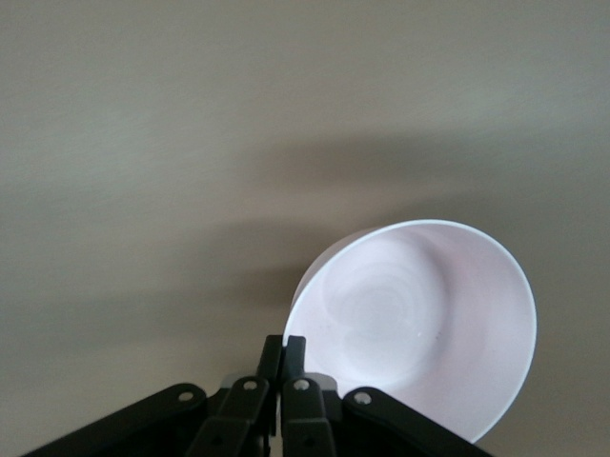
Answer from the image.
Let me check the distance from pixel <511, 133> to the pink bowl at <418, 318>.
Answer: 148mm
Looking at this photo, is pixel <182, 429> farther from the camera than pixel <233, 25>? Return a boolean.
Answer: false
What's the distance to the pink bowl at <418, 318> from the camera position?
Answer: 203mm
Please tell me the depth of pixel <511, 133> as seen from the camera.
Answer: 253mm
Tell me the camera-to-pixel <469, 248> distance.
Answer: 169mm
